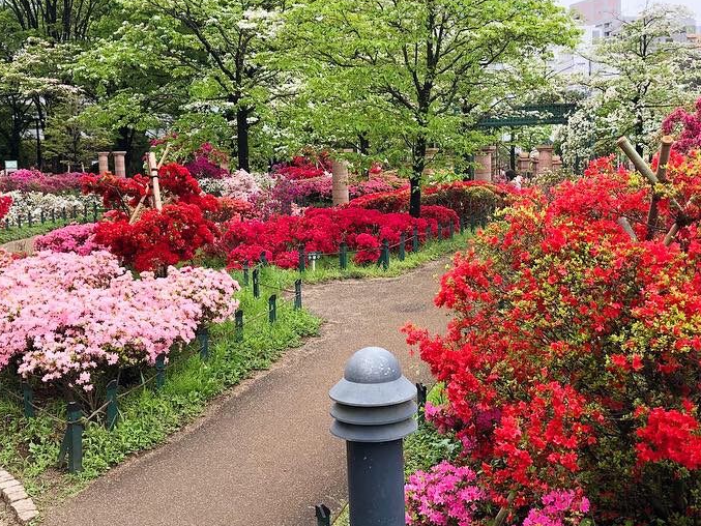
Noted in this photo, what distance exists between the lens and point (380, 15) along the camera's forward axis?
43.5 ft

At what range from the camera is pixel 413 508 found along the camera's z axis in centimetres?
418

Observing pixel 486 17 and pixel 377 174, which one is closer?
pixel 486 17

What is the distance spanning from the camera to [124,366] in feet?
22.1

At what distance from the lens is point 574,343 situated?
343 centimetres

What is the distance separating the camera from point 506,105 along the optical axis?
16651 millimetres

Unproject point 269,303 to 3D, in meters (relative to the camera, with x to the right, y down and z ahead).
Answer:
(-0.99, 0.51, 8.96)

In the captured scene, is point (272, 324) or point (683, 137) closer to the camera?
point (272, 324)

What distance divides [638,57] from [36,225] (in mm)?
18310

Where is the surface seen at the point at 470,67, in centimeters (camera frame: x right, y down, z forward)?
(247, -400, 1432)

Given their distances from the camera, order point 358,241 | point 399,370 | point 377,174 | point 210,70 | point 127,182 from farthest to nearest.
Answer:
point 377,174
point 210,70
point 358,241
point 127,182
point 399,370

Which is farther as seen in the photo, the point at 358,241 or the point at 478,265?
the point at 358,241

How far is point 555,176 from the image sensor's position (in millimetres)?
14620

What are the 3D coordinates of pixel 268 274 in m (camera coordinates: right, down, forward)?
(-1.26, 0.18, 11.26)

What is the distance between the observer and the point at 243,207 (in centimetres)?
1447

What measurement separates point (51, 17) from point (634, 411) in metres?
29.2

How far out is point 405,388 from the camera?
2774 millimetres

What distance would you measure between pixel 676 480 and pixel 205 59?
19273 millimetres

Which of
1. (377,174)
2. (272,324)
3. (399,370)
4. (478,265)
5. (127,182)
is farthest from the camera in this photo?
(377,174)

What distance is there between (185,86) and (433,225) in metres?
10.5

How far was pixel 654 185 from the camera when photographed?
3.73 m

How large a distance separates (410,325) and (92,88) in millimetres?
23870

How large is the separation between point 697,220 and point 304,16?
11.5m
